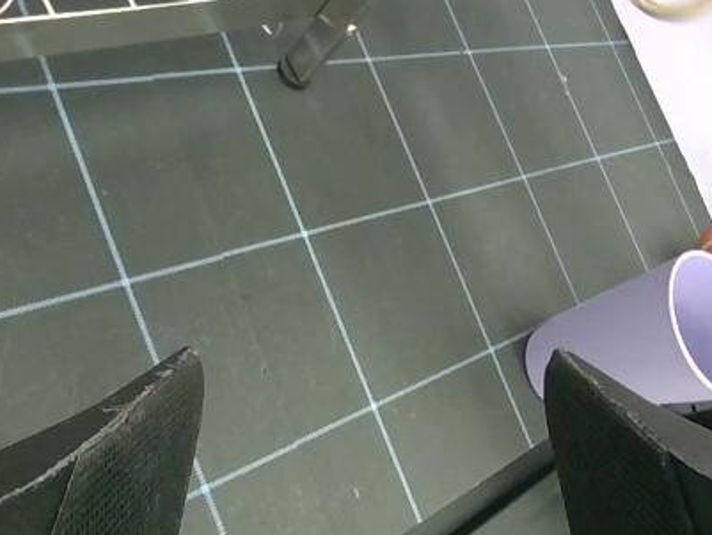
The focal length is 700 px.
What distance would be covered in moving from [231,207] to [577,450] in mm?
298

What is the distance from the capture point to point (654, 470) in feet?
0.296

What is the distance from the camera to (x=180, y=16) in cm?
33.2

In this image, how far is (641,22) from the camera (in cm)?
69.5

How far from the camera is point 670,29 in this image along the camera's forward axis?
2.287 feet

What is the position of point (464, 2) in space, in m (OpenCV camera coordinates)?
(0.088, -0.214, 0.566)

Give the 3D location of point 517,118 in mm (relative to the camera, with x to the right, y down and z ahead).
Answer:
(130, -119, 554)

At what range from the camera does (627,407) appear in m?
0.108

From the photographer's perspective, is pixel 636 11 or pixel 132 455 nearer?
pixel 132 455

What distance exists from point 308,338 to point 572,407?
271mm

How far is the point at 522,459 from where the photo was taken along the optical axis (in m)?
0.449

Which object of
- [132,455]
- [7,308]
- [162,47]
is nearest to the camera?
[132,455]

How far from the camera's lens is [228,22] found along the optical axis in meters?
0.357

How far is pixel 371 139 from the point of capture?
465mm

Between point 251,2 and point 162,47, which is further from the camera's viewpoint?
point 162,47

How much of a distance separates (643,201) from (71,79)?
476 mm

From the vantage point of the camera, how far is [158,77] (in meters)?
0.395

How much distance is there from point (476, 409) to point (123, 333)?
0.725 ft

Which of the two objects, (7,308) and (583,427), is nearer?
(583,427)

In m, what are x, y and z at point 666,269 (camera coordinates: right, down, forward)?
(0.176, 0.001, 0.385)

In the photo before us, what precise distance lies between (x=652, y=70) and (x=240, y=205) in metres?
0.494

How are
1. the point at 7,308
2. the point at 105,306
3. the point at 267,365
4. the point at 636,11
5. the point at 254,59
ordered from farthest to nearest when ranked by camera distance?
the point at 636,11 > the point at 254,59 > the point at 267,365 > the point at 105,306 > the point at 7,308

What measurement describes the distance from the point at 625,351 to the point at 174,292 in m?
0.253
